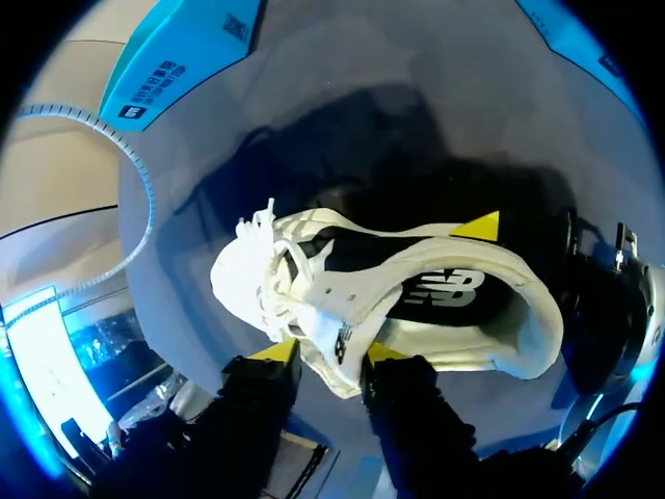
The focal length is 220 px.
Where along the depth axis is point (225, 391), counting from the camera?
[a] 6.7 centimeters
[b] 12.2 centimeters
a
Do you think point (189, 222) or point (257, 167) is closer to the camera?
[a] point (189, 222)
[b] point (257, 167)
b
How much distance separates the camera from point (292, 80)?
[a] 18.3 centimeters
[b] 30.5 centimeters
a
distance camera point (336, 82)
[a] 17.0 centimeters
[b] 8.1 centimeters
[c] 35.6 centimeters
a
